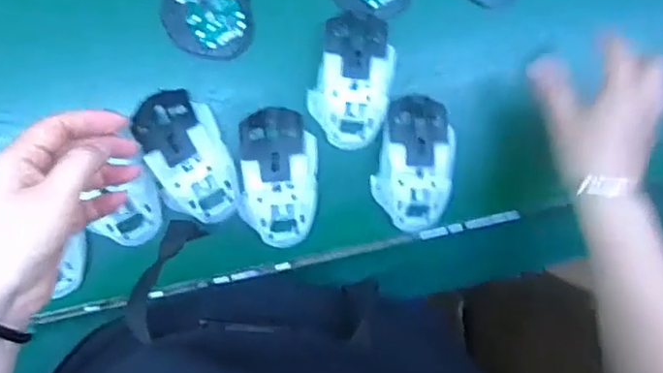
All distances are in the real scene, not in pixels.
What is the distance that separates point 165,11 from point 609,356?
431 millimetres

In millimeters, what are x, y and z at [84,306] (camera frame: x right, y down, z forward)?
(-210, 101, 538)

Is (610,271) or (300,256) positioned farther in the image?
(300,256)

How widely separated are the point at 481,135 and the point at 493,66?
0.07 metres

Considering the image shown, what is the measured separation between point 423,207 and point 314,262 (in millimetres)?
107

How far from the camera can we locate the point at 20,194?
0.33 m

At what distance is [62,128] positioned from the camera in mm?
375

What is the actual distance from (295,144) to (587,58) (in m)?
0.29

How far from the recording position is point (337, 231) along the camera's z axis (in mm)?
559

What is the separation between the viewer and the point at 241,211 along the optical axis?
53.6 centimetres

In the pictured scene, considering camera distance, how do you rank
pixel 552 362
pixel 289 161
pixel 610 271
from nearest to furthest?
pixel 610 271, pixel 289 161, pixel 552 362

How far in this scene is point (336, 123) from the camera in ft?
1.73

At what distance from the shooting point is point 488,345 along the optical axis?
3.067 ft

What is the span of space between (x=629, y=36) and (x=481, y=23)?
0.15 m

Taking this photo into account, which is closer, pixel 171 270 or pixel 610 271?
pixel 610 271

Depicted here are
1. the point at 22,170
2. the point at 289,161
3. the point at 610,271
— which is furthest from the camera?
the point at 289,161

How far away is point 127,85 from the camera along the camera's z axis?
2.242 feet

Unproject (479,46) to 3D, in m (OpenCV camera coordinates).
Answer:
(0.136, -0.129, 0.565)

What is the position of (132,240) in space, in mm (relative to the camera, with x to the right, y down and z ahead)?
(-166, 44, 520)

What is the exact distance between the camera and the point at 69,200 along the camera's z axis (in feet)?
1.10

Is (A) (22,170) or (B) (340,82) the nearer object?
(A) (22,170)

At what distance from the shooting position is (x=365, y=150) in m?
0.55

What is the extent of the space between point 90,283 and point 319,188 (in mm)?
210
